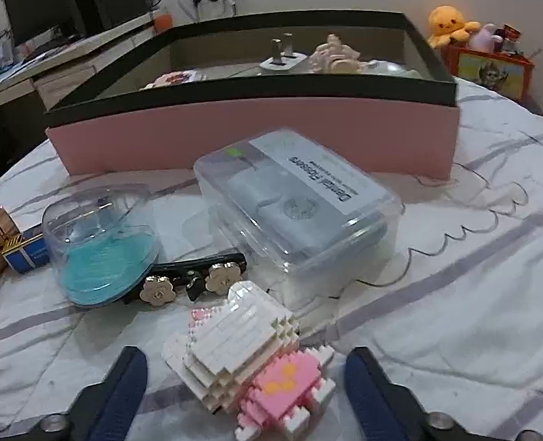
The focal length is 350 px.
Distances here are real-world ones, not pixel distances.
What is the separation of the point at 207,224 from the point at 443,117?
0.437ft

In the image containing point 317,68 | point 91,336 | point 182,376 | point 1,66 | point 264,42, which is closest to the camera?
point 182,376

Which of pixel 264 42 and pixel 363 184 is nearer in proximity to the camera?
pixel 363 184

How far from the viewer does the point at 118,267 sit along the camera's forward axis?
0.437 feet

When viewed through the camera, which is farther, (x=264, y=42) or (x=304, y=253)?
(x=264, y=42)

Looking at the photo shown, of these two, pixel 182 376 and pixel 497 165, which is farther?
pixel 497 165

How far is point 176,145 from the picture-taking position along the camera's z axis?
0.681ft

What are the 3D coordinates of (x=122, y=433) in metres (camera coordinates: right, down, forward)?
(-0.040, 0.058, 0.076)

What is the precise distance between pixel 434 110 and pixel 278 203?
9.7cm

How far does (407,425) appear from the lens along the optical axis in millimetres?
68

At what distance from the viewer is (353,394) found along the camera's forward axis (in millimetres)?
96

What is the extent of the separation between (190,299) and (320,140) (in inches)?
4.23

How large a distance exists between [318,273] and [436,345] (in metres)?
0.051

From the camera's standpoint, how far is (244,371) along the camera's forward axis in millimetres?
95

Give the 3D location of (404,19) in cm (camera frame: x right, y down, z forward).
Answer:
(13.9, -21.0, 29.9)

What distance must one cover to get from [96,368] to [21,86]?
1.346 meters

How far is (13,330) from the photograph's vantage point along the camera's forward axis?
0.134m

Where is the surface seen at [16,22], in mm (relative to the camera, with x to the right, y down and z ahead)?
(-1195, -1033, 1163)

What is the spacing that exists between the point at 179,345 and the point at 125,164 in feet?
0.530

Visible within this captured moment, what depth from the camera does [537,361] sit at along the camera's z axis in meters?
0.095

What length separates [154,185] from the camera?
0.208 metres

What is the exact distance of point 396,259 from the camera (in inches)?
5.54

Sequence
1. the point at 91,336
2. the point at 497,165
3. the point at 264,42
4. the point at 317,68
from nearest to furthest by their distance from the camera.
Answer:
the point at 91,336 → the point at 497,165 → the point at 317,68 → the point at 264,42
